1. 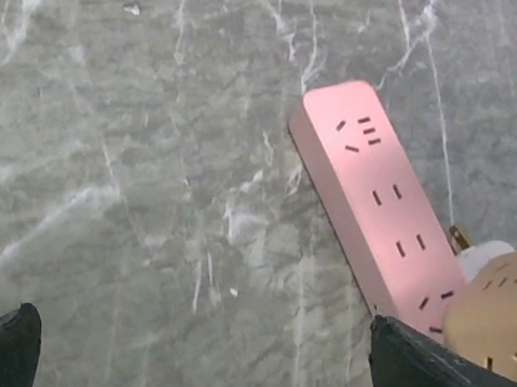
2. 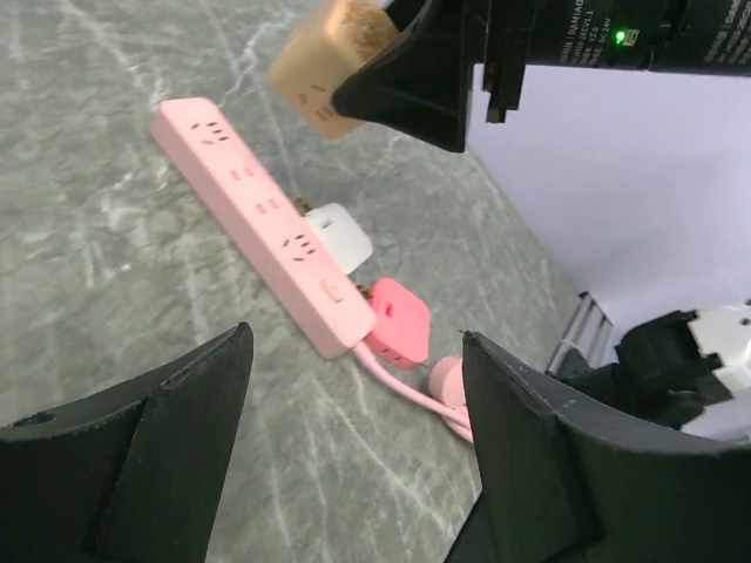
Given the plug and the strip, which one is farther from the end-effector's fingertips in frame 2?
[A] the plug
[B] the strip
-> [A] the plug
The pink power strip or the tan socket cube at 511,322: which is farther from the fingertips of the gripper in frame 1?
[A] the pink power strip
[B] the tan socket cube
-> [A] the pink power strip
